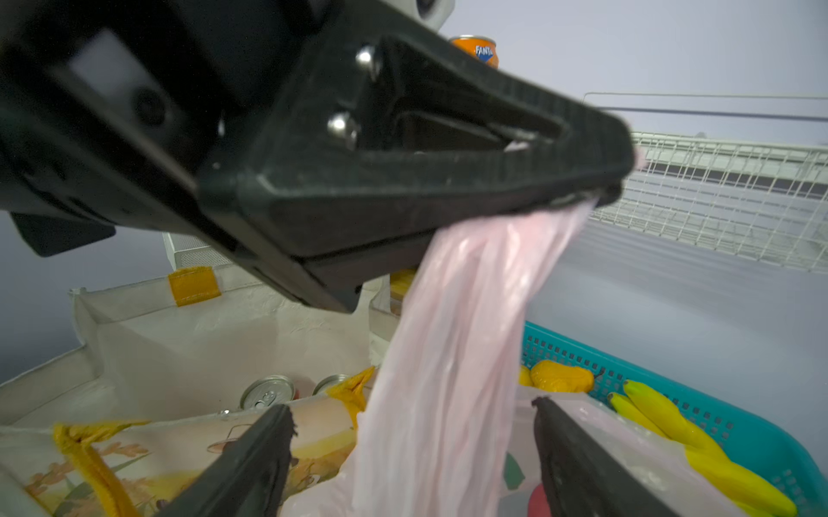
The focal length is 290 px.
Q: how far is the pink plastic bag at [461, 325] off the gripper centerline, left or right? Say it as you would aloud.
A: thirteen millimetres right
Q: What distance along the pointing axis separates the jaws from the yellow toy fruit at [553, 378]? Say it as you would aloud.
A: two hundred thirty-three millimetres
Q: The yellow toy fruit at [553, 378], left or right of the fingertips, and how much? Say it as you would aloud.
A: two hundred twelve millimetres right
Q: Which direction along the image's vertical axis must the gripper shift to point at the pink plastic bag at [461, 325]?
A: up
